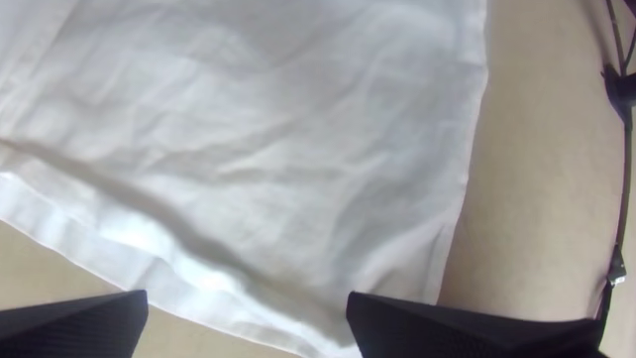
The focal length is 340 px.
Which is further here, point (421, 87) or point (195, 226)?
point (421, 87)

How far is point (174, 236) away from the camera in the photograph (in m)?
0.13

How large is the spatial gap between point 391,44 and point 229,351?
0.562ft

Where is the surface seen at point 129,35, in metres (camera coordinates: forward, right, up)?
(0.145, -0.092, 0.077)

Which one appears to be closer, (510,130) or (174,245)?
(174,245)

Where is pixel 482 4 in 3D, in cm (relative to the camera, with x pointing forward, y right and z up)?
(19.0, 11.6, 11.7)

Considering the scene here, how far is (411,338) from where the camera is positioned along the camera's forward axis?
7.5 cm

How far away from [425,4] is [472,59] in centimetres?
4.1

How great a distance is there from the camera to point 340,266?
14.7cm

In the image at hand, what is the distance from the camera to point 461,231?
0.549 ft

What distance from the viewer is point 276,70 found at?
0.16 metres

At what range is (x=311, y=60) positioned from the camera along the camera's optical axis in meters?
0.16

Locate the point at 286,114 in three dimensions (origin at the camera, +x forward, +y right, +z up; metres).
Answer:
(0.153, -0.013, 0.029)

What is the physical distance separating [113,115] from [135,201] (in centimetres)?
4.4

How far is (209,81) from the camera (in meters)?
0.15

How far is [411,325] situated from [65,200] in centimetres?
15.0

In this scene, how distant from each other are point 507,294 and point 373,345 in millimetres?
125

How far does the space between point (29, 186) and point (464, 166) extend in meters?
0.21

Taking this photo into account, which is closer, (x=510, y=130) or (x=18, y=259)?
(x=18, y=259)

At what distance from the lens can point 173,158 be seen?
5.54 inches

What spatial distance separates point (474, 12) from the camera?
0.598 feet
